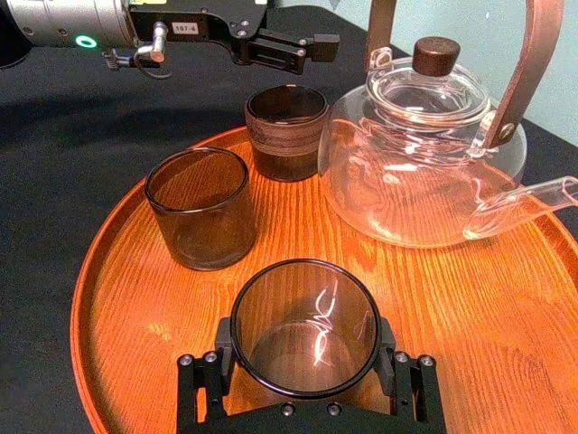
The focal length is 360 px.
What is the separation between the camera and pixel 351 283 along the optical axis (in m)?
0.18

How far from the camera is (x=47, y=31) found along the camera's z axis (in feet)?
0.83

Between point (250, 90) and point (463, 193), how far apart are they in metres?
0.32

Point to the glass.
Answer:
[305,327]

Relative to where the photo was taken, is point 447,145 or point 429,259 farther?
point 429,259

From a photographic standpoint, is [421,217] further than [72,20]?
No

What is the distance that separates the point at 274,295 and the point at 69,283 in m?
0.16

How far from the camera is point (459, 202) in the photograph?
0.712 feet

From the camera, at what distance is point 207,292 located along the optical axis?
235 millimetres

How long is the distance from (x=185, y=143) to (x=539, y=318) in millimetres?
337

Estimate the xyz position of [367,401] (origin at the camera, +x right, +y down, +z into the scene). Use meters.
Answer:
(0.038, 0.091, 0.179)

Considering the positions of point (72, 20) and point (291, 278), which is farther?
point (72, 20)

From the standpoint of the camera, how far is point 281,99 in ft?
1.08

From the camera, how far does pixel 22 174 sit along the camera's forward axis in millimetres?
343

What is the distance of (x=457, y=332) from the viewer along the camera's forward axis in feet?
0.69

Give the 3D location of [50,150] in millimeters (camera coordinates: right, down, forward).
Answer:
(-254, -76, 371)

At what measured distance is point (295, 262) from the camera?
0.602 feet

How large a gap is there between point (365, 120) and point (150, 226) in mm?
181
